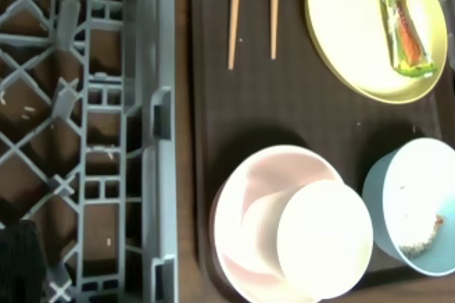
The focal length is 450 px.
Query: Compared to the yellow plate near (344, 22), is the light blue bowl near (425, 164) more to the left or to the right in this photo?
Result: Right
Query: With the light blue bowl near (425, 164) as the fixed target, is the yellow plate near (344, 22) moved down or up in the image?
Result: Down
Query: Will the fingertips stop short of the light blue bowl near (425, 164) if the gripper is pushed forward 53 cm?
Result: No
